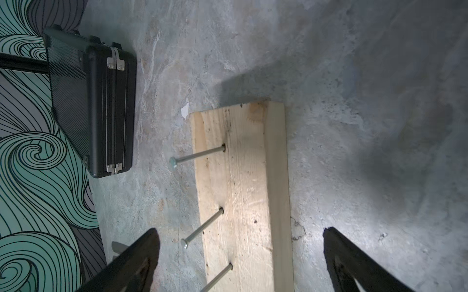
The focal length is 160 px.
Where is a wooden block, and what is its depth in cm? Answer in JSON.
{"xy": [241, 177], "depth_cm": 12.8}
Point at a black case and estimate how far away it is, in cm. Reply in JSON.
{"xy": [91, 69], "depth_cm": 23.7}
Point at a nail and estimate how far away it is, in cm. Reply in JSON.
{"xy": [205, 225], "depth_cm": 14.7}
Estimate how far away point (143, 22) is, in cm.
25.4
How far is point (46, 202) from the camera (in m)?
0.510
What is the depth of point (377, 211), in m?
0.114
